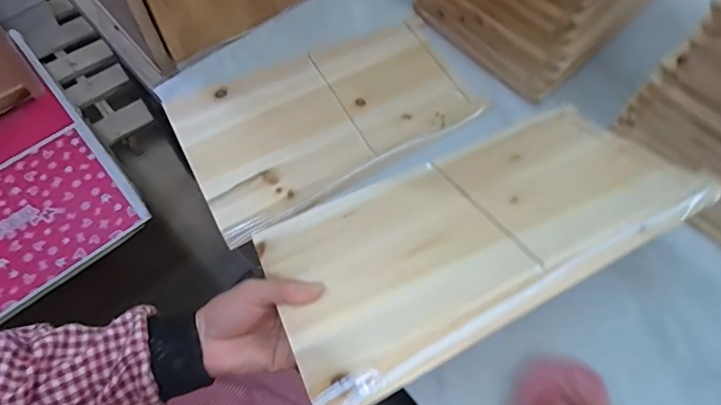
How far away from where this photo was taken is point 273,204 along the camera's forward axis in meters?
0.547

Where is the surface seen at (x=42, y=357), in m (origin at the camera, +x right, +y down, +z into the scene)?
(-0.241, 0.117, 0.349)

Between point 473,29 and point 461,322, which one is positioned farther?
point 473,29

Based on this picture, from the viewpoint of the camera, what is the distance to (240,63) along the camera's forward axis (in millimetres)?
671

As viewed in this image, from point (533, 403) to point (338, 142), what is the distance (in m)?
0.355

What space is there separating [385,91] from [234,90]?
0.197 m

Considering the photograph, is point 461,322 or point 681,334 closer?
point 461,322

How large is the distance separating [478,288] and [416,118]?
0.295 metres

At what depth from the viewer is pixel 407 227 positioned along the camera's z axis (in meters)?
0.434

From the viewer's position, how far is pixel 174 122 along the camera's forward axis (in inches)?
23.73

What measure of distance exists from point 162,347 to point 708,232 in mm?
579

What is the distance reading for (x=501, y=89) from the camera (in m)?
0.653

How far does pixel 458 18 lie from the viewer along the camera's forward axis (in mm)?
653

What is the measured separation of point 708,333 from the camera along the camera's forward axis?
0.506 m

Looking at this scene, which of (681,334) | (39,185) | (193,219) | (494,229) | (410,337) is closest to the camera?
(410,337)

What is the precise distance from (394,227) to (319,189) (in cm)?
15.0

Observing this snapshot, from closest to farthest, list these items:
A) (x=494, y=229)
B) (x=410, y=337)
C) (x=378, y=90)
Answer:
(x=410, y=337) → (x=494, y=229) → (x=378, y=90)

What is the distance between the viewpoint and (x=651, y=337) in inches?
19.70

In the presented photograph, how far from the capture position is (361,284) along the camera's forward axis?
40.1 cm

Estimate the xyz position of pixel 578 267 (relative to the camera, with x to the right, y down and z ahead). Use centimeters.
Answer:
(16.9, 5.1, 37.0)

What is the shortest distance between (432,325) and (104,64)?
4.812ft

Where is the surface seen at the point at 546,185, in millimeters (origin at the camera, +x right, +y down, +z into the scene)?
(169, -15, 437)
